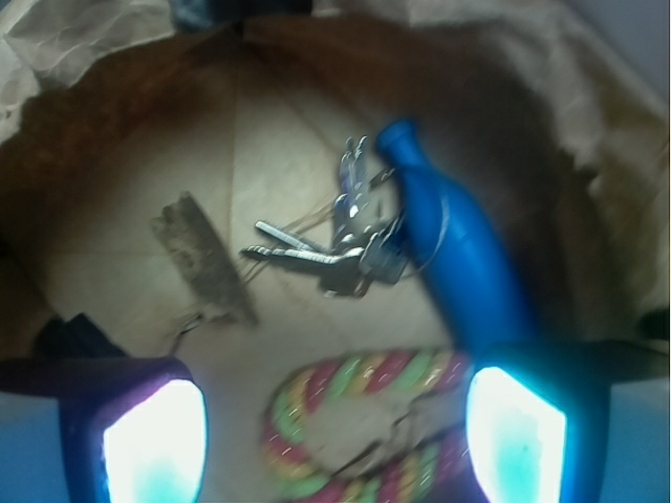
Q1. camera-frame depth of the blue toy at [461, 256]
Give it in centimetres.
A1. 14.5

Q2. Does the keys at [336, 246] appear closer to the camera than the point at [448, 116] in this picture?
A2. No

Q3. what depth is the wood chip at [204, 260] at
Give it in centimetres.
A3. 14.5

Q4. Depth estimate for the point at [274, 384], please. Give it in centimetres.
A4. 16.4

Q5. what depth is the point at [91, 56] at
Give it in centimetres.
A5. 7.7

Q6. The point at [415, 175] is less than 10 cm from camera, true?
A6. No

